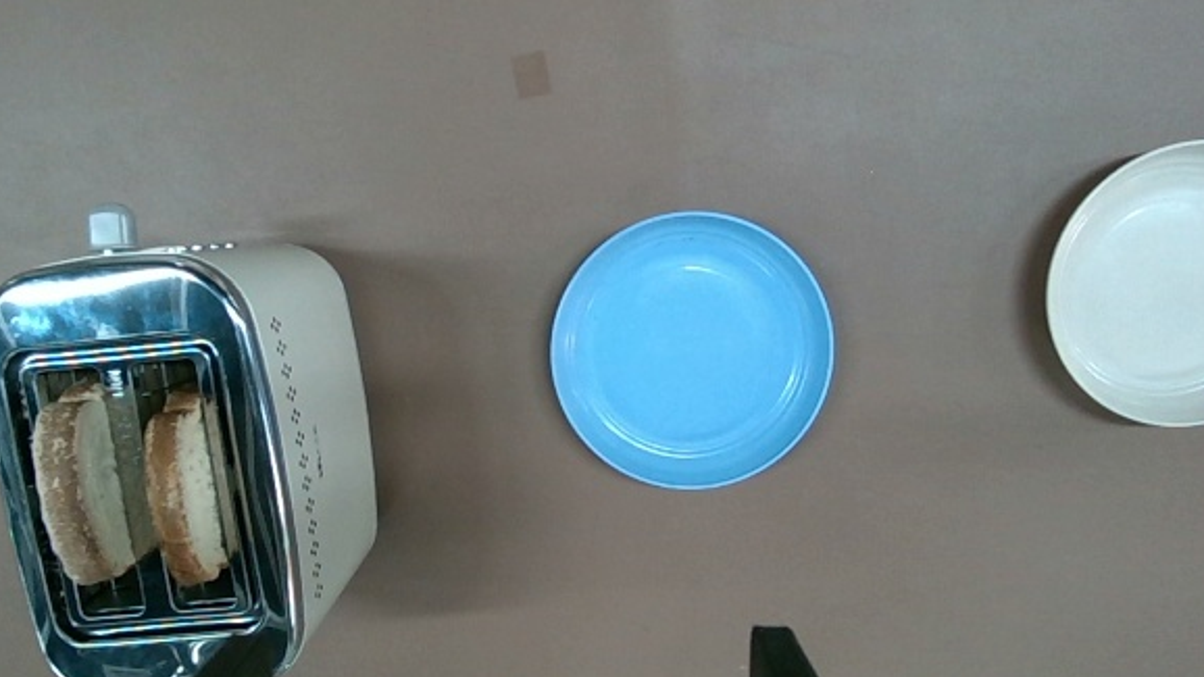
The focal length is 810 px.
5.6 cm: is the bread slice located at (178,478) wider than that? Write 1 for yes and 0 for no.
0
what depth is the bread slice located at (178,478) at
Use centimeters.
Around 39.3 cm.
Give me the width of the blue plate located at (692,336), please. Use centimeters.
It's about 20.1 cm across.
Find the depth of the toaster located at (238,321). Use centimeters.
Maybe 41.5 cm.
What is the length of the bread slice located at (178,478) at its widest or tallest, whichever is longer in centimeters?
It comes to about 9.6 cm.
